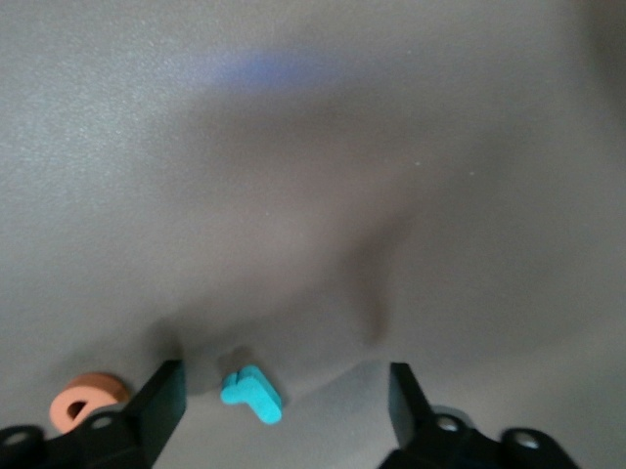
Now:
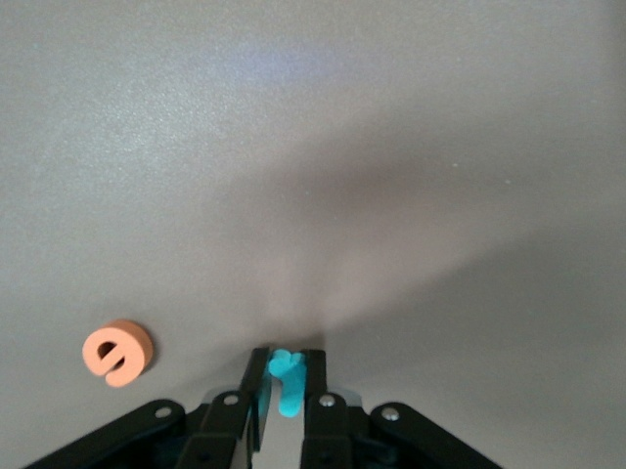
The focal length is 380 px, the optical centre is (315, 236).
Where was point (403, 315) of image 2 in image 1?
[382, 315]
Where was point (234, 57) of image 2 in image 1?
[159, 75]
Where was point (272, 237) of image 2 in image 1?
[236, 262]
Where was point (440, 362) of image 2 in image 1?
[423, 353]
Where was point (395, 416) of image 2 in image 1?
on the gripper
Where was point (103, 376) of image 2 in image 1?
hidden
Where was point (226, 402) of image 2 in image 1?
on the gripper
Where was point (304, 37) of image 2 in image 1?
[235, 43]
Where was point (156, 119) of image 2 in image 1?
[83, 156]
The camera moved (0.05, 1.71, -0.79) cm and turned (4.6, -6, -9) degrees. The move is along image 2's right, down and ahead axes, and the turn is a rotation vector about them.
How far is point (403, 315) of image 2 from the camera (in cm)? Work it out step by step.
In image 1: (382, 315)
Lens distortion: small
Without the rotation = (382, 315) rotated by (-4.6, 6, 9) degrees = (409, 363)
Parallax in y = 363 - 315 = 48 px
Pixels from centre = 363 - 236 = 127 px
Depth = (focal length · move down - pixels from centre · move ahead) / parallax = (380 · 1.71 - 127 · (-0.79)) / 48 = (649.8 - (-100.33)) / 48 = 750.13 / 48 = 15.6 cm
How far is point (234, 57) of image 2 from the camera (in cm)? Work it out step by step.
In image 1: (159, 75)
Lens distortion: small
Without the rotation = (159, 75) rotated by (-4.6, 6, 9) degrees = (230, 97)
Parallax in y = 97 - 57 = 40 px
Pixels from centre = 97 - 236 = -139 px
Depth = (focal length · move down - pixels from centre · move ahead) / parallax = (380 · 1.71 - (-139) · (-0.79)) / 40 = (649.8 - 109.81) / 40 = 539.99 / 40 = 13.5 cm
